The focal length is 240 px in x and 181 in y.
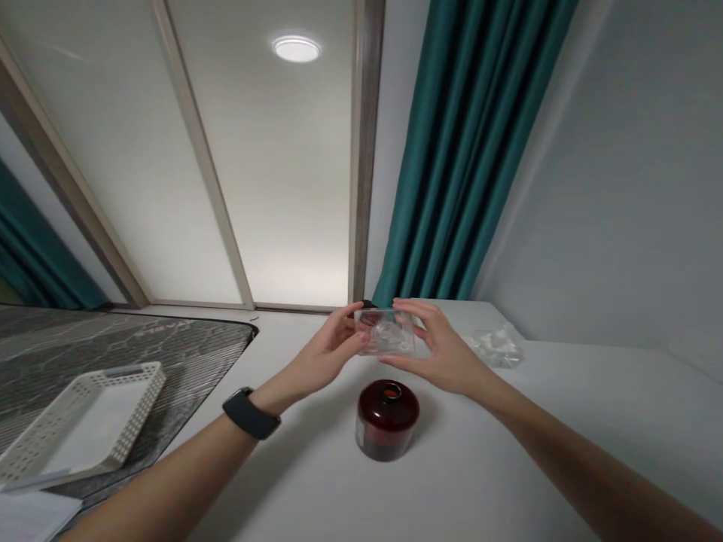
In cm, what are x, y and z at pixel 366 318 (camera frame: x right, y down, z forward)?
(0.6, 9.0, 33.2)

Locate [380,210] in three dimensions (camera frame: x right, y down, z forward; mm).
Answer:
(87, -383, 1136)

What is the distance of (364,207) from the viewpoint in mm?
1176

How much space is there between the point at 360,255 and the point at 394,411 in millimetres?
1106

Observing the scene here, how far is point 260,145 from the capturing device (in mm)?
1149

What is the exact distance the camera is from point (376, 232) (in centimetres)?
121.4

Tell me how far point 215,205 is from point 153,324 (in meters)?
0.919

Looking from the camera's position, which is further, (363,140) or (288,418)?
(363,140)

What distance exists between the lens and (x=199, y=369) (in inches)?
25.91

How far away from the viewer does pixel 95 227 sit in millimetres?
1388

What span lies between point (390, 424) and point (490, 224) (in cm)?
108.7

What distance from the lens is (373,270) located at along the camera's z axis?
134.4 centimetres

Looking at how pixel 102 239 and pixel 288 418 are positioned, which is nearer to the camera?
pixel 288 418

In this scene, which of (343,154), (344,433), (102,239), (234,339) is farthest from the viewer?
(102,239)

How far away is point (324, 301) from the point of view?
5.879 ft

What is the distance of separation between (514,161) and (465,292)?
80.9 cm

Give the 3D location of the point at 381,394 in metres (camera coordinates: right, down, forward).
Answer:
(0.022, 0.191, 0.273)

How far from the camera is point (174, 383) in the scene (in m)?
0.600

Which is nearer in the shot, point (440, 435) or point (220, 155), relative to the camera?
point (440, 435)

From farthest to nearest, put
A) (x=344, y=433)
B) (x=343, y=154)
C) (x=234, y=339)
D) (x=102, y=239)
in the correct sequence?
(x=102, y=239), (x=343, y=154), (x=234, y=339), (x=344, y=433)

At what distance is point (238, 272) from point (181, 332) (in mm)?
918

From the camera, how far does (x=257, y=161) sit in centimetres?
118.0

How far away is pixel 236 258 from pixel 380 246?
1.029m
